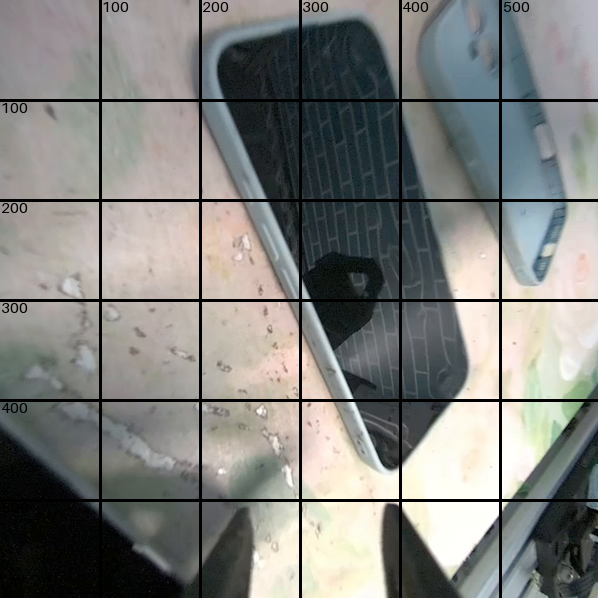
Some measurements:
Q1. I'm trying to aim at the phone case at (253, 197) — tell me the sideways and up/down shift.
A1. left by 0.7 in and up by 3.0 in

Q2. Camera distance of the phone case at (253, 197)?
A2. 3.9 in

